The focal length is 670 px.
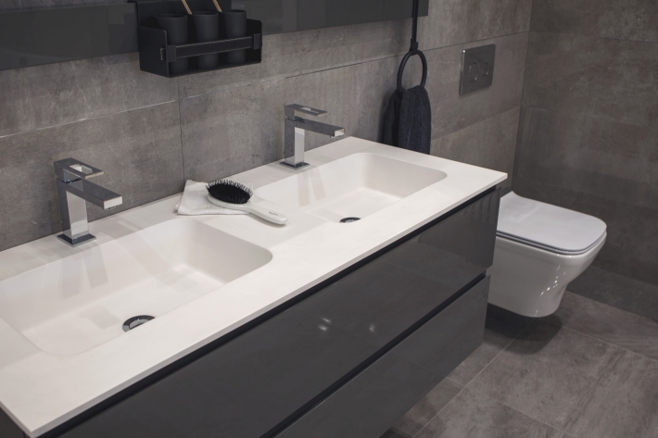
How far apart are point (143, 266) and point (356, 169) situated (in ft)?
2.58

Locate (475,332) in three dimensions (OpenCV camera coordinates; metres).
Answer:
(0.44, 0.34, 2.04)

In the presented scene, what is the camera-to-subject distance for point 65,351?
123cm

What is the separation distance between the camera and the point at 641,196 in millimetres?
2859

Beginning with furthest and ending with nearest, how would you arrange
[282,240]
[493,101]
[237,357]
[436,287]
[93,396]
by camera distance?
[493,101], [436,287], [282,240], [237,357], [93,396]

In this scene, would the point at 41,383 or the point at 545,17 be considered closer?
the point at 41,383

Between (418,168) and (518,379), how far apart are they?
1012mm

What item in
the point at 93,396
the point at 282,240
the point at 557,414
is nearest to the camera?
the point at 93,396

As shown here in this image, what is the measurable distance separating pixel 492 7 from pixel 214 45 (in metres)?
1.57

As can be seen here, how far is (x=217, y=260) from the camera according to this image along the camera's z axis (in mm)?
1497

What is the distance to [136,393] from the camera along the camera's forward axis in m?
1.02

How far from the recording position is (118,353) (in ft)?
3.44

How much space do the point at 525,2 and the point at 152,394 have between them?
245 centimetres

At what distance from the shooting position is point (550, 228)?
99.0 inches

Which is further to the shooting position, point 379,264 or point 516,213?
point 516,213

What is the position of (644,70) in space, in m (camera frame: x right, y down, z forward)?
(1.27, -0.60, 2.70)

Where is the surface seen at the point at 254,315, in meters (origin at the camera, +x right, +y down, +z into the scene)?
(-0.13, 0.17, 1.18)

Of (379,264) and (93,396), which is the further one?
(379,264)

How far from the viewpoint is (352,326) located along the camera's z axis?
1.48 metres

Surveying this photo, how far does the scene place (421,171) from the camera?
1928mm

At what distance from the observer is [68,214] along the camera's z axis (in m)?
1.37

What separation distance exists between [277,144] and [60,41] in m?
0.77

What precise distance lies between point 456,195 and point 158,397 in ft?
3.13
